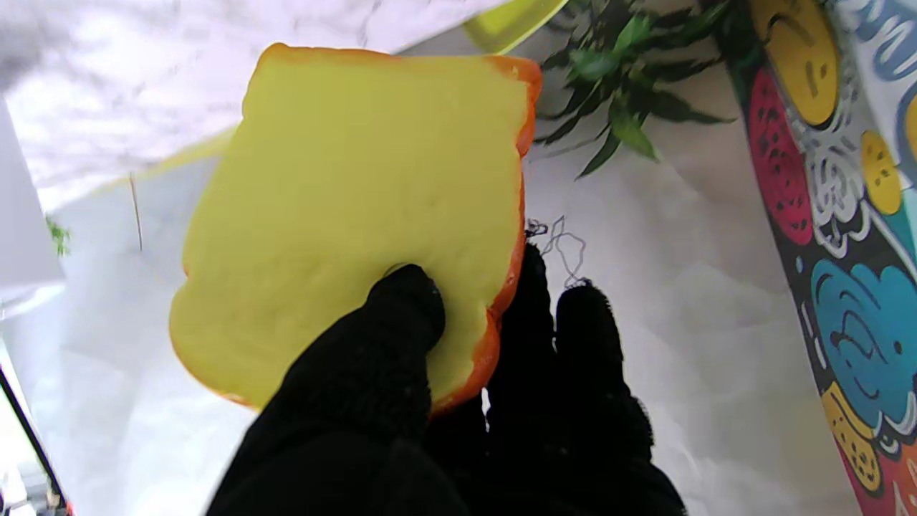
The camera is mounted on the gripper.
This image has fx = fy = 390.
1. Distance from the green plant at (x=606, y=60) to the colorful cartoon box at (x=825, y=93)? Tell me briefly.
Roughly 31.9 cm in a straight line.
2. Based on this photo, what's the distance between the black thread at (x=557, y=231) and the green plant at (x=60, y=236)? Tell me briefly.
97.8 cm or so.
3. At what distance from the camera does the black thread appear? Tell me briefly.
Roughly 67.4 cm.
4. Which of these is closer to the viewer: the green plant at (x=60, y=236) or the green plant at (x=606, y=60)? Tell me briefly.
The green plant at (x=606, y=60), it seems.
